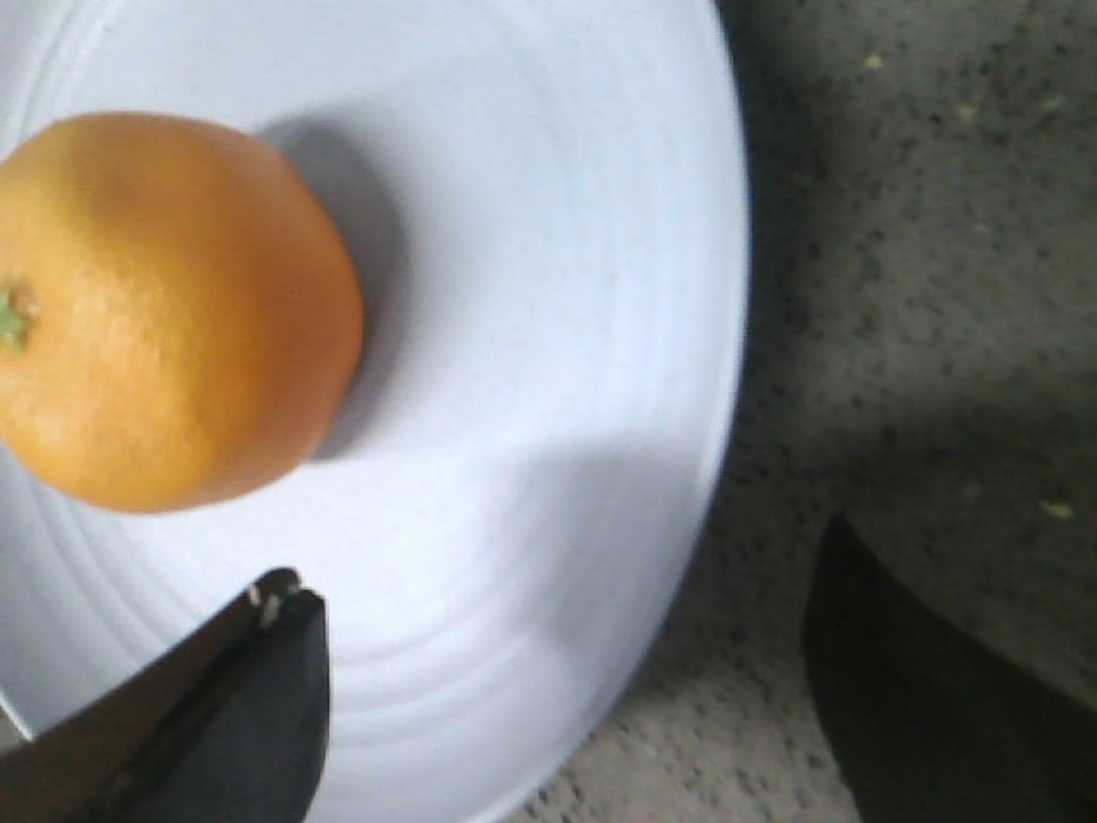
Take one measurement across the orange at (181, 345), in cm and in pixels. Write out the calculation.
True size: about 6.9 cm
Endpoints: (181, 119), (181, 506)
Size in pixels = 506 - 119 = 387 px
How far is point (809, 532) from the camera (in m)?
0.14
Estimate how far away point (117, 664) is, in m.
0.21
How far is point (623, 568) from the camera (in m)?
0.14
